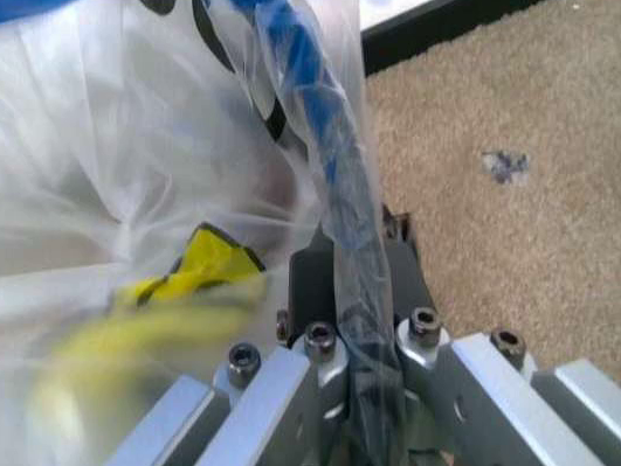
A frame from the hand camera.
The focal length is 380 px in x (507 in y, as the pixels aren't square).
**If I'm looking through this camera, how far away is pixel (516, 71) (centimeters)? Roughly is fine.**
43 centimeters

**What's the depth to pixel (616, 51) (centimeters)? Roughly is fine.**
40 centimeters

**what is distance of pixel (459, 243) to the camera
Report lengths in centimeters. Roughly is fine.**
38 centimeters

